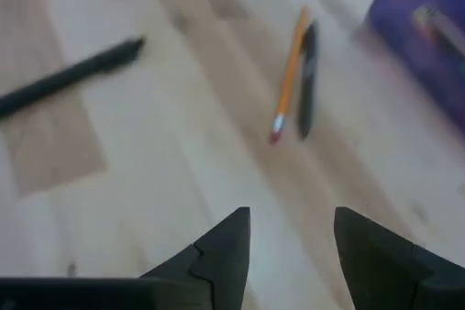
Relative to the black pen at (310, 38), is the gripper on the left side?
A) No
B) Yes
B) Yes

For horizontal centring in the photo, must the orange pencil at (304, 16) travel left or right?
A) right
B) left
B) left

Can you tell me whether the gripper should move up or down in the image to get away from the black pen at (310, 38)?
A) up
B) down
B) down

